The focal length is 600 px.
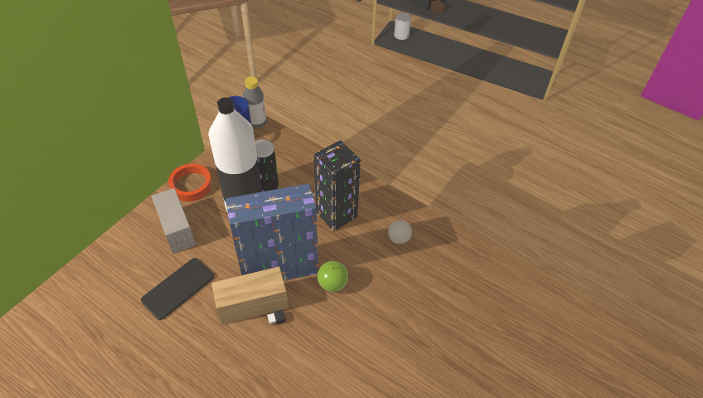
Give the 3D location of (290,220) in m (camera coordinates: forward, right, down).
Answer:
(1.093, -0.111, 0.039)

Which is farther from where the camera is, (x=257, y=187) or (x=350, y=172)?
(x=257, y=187)

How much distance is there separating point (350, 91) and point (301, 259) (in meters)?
1.654

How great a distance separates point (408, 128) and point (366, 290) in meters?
1.458

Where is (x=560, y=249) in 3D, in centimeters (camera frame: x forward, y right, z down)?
(222.0, 77.7, 18.9)

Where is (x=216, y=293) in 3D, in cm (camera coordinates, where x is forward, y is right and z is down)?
(115.0, -25.9, 18.1)

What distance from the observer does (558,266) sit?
7.134 feet

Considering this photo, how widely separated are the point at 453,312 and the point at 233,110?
23.27 inches

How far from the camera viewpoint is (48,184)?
4.836ft

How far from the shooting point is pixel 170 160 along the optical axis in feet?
5.963

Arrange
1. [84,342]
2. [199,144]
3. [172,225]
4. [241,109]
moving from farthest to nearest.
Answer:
1. [199,144]
2. [241,109]
3. [172,225]
4. [84,342]

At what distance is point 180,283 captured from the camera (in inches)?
48.43

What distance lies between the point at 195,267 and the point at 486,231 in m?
1.311

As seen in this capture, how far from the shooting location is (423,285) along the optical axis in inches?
49.21

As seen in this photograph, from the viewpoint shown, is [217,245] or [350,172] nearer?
[350,172]

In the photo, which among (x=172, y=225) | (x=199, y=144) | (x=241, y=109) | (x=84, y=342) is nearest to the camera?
(x=84, y=342)

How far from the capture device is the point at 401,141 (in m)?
2.548

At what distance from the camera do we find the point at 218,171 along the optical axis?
4.075ft

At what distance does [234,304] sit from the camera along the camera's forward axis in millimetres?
1138

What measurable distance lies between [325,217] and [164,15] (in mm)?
685

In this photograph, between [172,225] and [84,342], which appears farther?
[172,225]

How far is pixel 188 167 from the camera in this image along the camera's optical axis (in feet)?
4.624

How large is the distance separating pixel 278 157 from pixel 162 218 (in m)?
0.335
